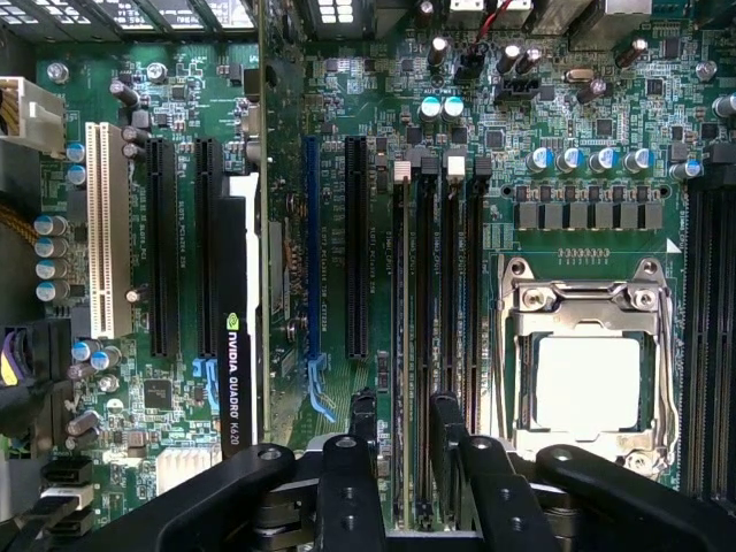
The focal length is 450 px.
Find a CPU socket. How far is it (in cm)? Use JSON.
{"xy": [591, 339], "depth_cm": 18.7}
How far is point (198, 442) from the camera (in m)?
0.20
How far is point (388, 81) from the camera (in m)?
0.19
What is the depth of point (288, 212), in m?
0.14
